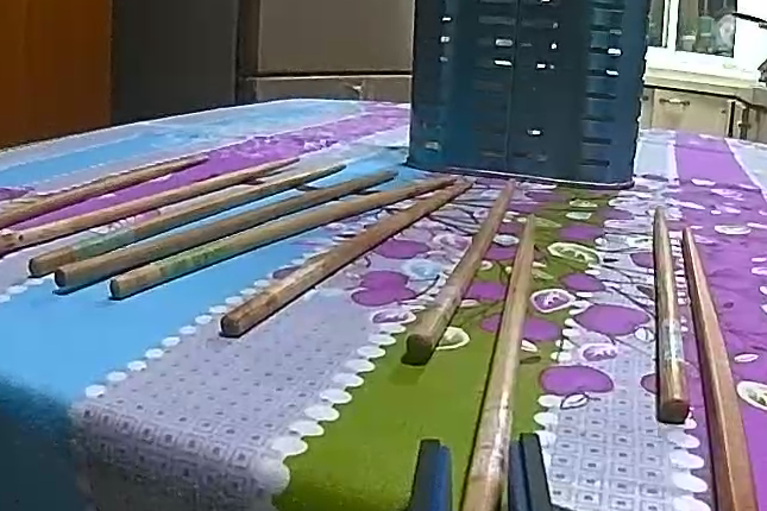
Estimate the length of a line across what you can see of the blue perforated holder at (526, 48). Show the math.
Real size: about 14.2 cm
Opposite edges: (413, 53), (642, 74)
Apparent size = sqrt((642 - 413)^2 + (74 - 53)^2) = 230 px
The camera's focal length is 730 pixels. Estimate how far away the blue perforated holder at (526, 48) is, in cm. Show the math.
Distance = focal length * real size / apparent size = 730 * 14.2 / 230 = 45.1 cm
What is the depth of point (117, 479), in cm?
14.3
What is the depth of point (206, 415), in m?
0.15
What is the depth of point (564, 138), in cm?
42.5
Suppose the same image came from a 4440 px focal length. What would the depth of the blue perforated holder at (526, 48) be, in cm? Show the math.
Distance = focal length * real size / apparent size = 4440 * 14.2 / 230 = 274.1 cm
